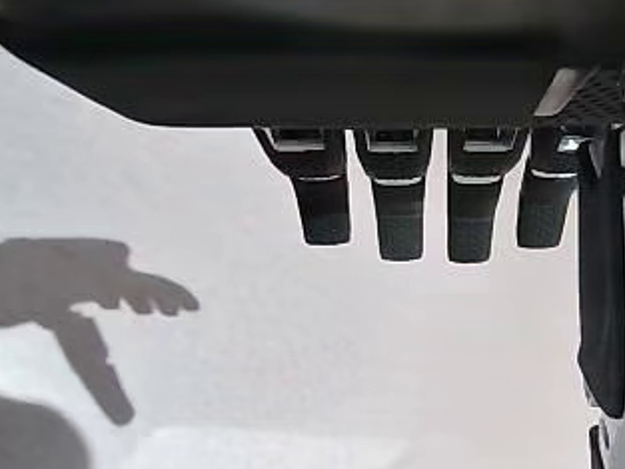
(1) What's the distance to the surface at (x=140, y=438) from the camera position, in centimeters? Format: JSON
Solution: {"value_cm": 62.4}
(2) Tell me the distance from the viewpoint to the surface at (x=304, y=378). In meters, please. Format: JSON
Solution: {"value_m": 0.715}
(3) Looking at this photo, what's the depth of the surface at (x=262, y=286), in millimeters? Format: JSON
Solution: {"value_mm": 715}
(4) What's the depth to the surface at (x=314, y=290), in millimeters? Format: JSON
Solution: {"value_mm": 745}
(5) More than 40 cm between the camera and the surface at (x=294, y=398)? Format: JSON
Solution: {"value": true}
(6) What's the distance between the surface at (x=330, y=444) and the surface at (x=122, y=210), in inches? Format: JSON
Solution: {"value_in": 12.6}
